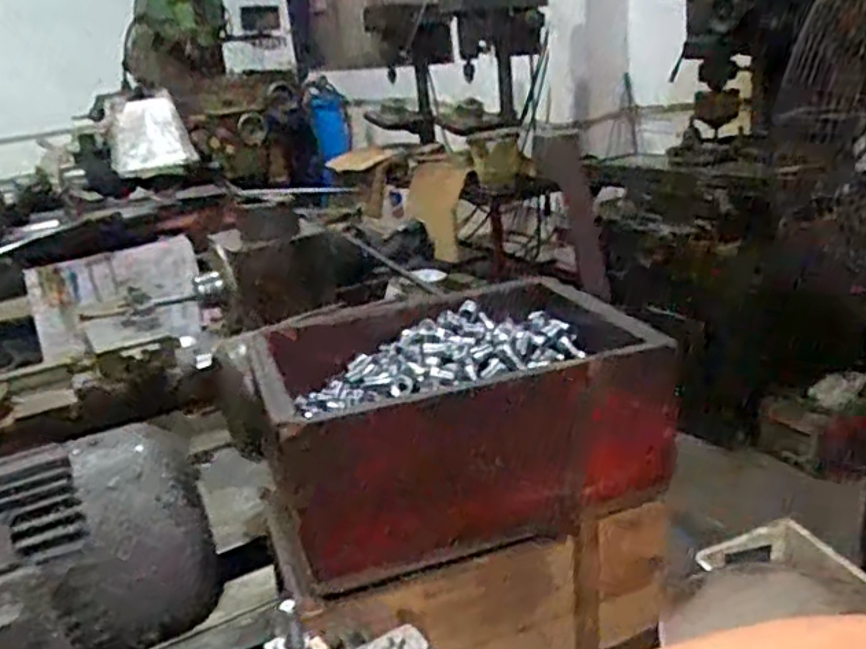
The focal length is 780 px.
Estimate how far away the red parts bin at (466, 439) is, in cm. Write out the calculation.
Edge pixels: (265, 455), (678, 366)
True span ≈ 41.4 cm
Span in pixels = √((678 - 265)² + (455 - 366)²) = 422 px
Depth = focal length × true span / span in pixels = 780 × 41.4 / 422 = 76.5 cm
